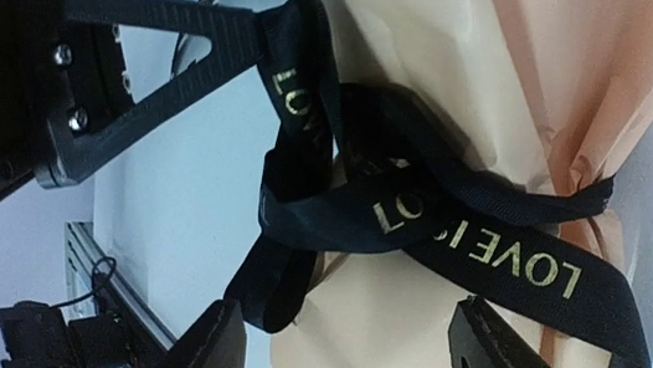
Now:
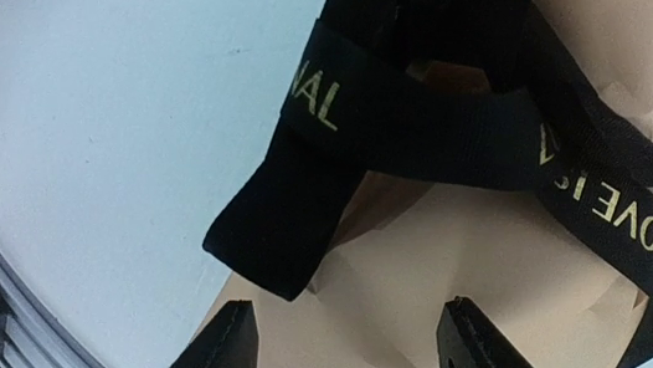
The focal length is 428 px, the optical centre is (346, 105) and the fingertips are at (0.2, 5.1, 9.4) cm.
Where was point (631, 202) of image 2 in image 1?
[513, 242]
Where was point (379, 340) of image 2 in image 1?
[339, 358]
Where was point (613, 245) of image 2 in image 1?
[494, 284]
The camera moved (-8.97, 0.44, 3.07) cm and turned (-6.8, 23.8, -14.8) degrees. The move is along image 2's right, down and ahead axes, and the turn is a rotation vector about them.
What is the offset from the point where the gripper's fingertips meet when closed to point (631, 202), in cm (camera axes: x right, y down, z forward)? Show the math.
In image 1: (513, 242)
Lens distortion: too large to triangulate
Estimated depth ≈ 9.8 cm
Right of the camera ≈ 7.8 cm
Down from the camera ≈ 2.6 cm
Offset = (right, down, depth) - fingertips = (7.8, 2.6, 9.8) - (0.2, 5.1, 9.4) = (7.6, -2.5, 0.4) cm
Between the fingers? no
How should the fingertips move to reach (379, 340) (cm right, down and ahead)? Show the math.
In image 1: (339, 358)
Lens distortion: large, but it mostly cancels out here
Corrected for the turn = (339, 358) rotated by (6.8, -23.8, 14.8) degrees = (91, 287)
Shift in x = 91 - 379 = -288 px
Pixels from centre = 91 - 346 = -255 px
Depth = (focal length × move right - pixels from centre × move ahead) / shift = (428 × (-8.97) - (-255) × 3.07) / (-288) = (-3839.16 - (-782.85)) / (-288) = -3056.31 / (-288) = 10.6 cm
Right of the camera ≈ 0.9 cm
Down from the camera ≈ 6.5 cm
Offset = (right, down, depth) - fingertips = (0.9, 6.5, 10.6) - (0.2, 5.1, 9.4) = (0.7, 1.4, 1.2) cm
Between the fingers? maybe
